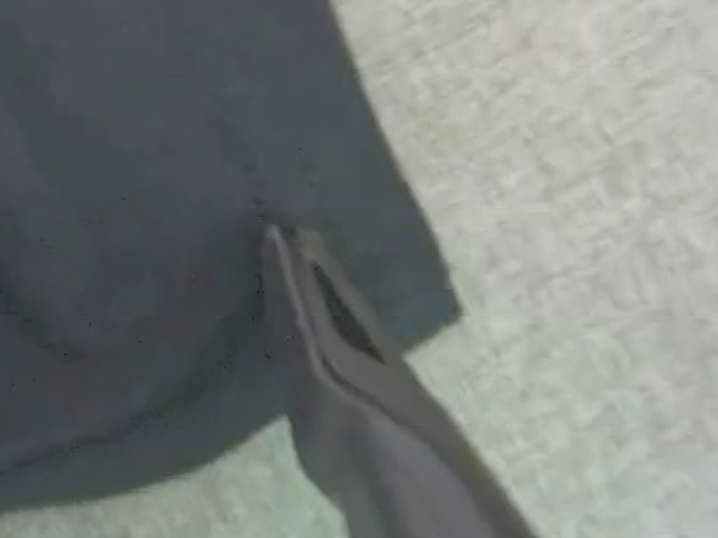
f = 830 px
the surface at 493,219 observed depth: 13.0 centimetres
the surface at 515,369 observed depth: 13.3 centimetres
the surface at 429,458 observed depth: 7.9 centimetres
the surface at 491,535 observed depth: 7.4 centimetres
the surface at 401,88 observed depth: 12.5 centimetres
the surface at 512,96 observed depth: 13.0 centimetres
